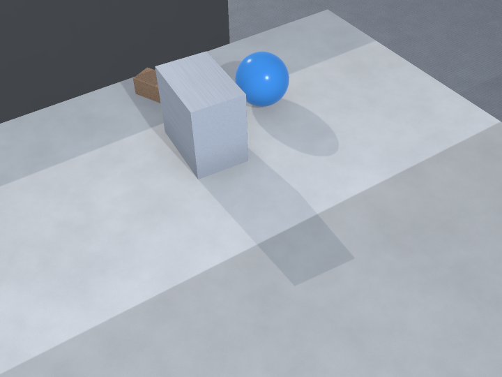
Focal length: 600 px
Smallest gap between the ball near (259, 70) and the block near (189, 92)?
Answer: approximately 0.035 m
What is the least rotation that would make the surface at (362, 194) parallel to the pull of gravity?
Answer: approximately 90°
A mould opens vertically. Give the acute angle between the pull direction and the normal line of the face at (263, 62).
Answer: approximately 19°
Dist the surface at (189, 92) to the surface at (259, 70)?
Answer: approximately 0.118 m
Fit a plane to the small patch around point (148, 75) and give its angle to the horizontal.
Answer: approximately 0°
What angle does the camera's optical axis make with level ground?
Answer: approximately 44°
